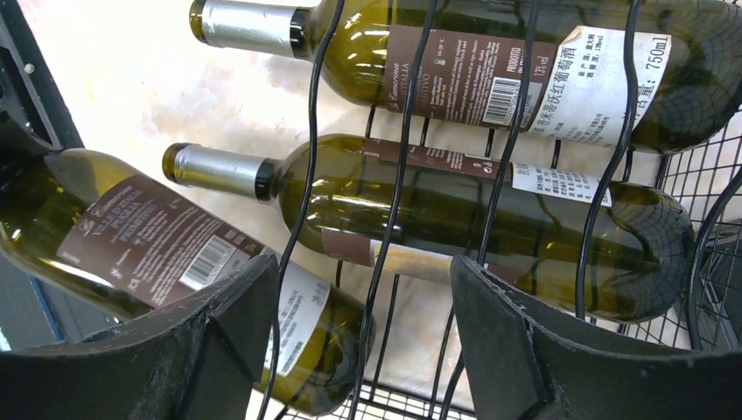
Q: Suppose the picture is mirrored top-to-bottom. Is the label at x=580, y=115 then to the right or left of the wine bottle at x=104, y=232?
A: right
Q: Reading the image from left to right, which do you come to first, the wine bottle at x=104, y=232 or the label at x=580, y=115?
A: the wine bottle
